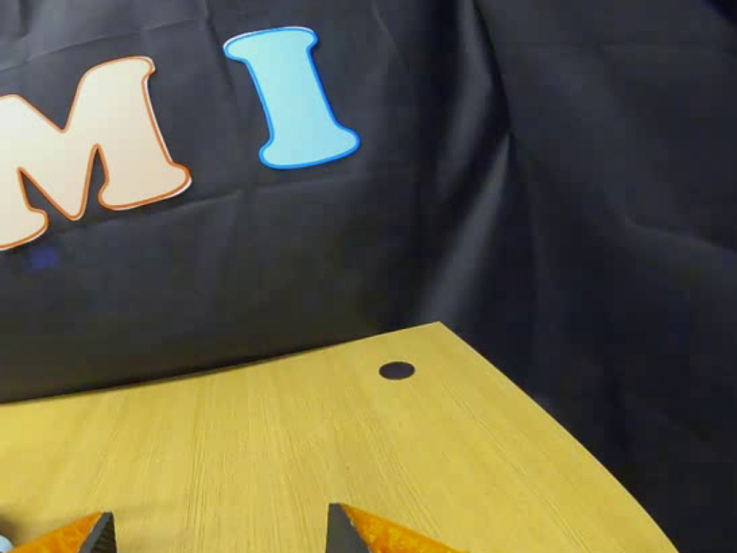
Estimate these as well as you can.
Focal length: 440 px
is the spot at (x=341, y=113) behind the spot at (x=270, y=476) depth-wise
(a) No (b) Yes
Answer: b
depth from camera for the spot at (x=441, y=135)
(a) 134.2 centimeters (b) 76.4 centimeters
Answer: b
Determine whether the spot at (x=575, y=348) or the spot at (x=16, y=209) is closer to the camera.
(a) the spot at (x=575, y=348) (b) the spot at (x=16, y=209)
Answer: b
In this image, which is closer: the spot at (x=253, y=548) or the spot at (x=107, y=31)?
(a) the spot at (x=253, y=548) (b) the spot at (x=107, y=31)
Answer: a
